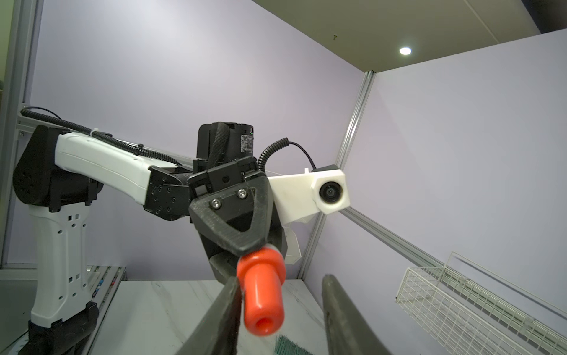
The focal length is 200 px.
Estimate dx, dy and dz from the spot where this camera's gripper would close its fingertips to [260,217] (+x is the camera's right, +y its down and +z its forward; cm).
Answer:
(-1.3, -2.5, 3.0)

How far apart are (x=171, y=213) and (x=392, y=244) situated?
24.76 inches

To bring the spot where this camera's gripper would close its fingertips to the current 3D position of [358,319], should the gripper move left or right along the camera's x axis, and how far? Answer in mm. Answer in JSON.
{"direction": "right", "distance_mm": 26}

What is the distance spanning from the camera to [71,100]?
537mm

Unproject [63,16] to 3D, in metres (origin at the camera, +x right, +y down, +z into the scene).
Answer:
(-0.542, -0.364, 0.495)

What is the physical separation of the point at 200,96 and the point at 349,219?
0.696 meters

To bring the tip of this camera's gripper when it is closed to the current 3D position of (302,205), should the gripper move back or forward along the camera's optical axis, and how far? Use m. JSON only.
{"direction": "forward", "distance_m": 0.101}

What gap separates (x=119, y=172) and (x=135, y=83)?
0.427m

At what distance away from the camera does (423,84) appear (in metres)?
0.646

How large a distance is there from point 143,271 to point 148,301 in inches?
5.95

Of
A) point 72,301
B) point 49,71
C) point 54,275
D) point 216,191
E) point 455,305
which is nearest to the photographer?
point 216,191

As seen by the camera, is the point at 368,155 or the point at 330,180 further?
the point at 368,155

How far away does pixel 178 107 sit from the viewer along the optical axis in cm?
63.4

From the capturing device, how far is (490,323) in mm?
409

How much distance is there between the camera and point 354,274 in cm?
73.9

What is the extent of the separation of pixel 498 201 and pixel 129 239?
103.9 cm

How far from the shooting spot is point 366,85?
0.851m

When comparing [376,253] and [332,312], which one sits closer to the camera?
[332,312]

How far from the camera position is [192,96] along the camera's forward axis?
64.2 cm

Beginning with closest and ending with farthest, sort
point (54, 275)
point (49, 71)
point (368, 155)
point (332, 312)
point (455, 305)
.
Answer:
point (332, 312) < point (54, 275) < point (455, 305) < point (49, 71) < point (368, 155)

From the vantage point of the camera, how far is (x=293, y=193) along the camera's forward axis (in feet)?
0.641

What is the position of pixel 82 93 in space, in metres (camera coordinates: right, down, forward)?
(-0.541, -0.203, 0.542)

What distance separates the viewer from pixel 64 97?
1.743 ft

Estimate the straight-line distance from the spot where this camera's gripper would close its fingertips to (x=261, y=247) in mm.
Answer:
20

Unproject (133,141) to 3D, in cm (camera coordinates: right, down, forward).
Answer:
(-45.0, -8.9, 61.1)

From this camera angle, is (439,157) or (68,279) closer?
(68,279)

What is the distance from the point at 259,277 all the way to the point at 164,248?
78.5 cm
